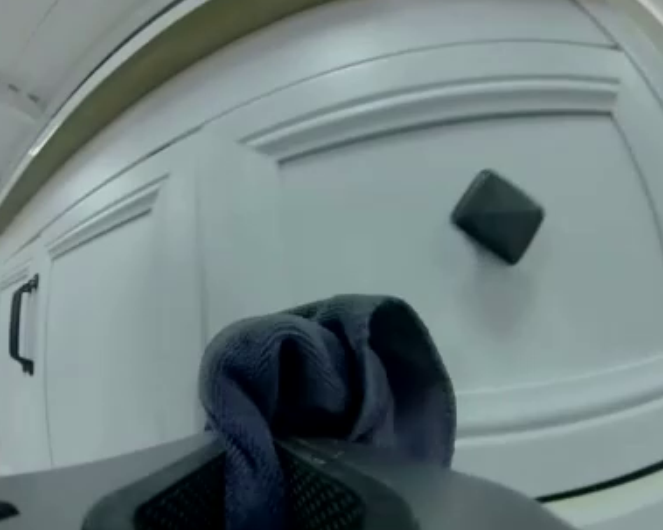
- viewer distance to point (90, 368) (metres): 0.145
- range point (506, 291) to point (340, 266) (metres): 0.069
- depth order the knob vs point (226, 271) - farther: point (226, 271)
